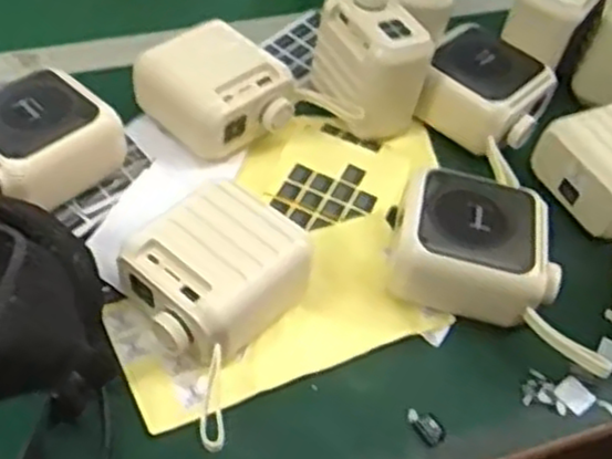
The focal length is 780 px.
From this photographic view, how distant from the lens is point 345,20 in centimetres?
58.1

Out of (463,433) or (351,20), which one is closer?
(463,433)

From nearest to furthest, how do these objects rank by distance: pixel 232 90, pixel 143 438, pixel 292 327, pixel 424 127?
pixel 143 438, pixel 292 327, pixel 232 90, pixel 424 127

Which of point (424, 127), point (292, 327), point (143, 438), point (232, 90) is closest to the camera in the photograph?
point (143, 438)

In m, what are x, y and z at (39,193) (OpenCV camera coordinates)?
(-0.170, -0.023, 0.489)

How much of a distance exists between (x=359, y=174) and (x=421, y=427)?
198 mm

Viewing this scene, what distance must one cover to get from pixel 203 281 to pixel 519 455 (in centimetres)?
20.8

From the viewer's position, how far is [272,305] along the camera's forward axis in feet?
1.55

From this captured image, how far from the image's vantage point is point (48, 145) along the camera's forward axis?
0.48m

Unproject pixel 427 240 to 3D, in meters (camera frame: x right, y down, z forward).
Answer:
(0.074, 0.007, 0.490)

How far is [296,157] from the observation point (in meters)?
0.59

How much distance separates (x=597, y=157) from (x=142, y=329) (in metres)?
0.33

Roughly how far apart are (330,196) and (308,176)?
24 mm

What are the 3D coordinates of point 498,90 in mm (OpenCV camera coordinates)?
(142, -103, 588)

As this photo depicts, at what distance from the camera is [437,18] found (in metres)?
0.62

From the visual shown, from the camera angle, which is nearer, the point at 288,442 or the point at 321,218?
the point at 288,442

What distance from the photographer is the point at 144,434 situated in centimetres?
43.3

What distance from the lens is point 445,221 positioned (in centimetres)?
50.1

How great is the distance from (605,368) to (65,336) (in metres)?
0.31

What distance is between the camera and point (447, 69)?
602 mm

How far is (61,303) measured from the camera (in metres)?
0.43

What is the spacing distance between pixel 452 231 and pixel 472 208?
0.87 inches

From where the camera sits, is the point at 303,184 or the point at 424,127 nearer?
the point at 303,184
